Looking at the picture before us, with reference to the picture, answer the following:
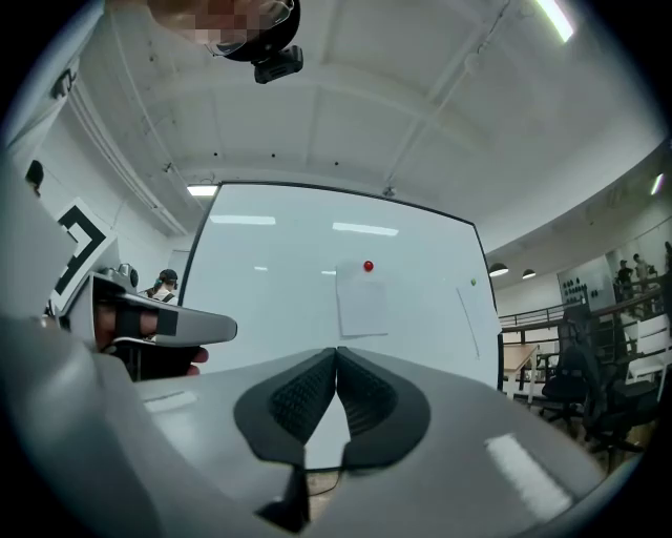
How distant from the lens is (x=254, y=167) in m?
2.33

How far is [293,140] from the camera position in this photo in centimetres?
195.8

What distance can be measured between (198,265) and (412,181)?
3.27 m

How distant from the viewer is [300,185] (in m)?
0.53

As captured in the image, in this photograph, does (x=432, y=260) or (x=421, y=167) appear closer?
(x=432, y=260)

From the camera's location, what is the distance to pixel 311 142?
2.01m

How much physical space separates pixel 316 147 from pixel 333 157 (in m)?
0.31

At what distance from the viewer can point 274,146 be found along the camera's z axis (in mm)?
2020

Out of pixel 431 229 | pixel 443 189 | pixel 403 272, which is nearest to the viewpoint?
pixel 403 272

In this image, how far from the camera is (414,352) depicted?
39.9cm

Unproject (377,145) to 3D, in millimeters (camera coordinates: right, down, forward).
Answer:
(633, -1880, 2058)

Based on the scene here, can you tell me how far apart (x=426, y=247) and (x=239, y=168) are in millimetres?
3192

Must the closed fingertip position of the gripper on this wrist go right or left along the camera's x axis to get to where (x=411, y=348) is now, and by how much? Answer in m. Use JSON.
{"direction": "right", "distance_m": 0.221}

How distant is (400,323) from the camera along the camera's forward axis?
0.42m

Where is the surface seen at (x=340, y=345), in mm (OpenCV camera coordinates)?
(11, 194, 372)

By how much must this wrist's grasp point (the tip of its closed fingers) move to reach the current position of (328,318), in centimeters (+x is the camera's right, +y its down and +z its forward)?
(-1.4, 7.7, 28.3)

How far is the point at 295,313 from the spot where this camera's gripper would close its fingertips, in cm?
29.4

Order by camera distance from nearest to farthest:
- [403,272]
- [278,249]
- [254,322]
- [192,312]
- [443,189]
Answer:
[192,312]
[254,322]
[278,249]
[403,272]
[443,189]

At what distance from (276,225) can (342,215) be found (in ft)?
0.70

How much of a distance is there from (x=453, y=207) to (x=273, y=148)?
362.2cm

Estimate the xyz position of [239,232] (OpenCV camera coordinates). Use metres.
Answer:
(-0.284, -0.102, 0.420)

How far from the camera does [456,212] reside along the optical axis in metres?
2.85

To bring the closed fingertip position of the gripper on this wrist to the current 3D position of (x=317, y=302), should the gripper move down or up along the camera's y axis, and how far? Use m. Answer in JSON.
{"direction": "down", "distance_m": 0.036}

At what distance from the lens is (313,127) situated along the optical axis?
1.79 m

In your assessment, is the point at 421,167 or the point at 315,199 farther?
the point at 421,167

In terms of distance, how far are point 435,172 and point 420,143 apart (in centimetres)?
69.8

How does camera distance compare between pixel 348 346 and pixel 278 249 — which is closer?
pixel 348 346
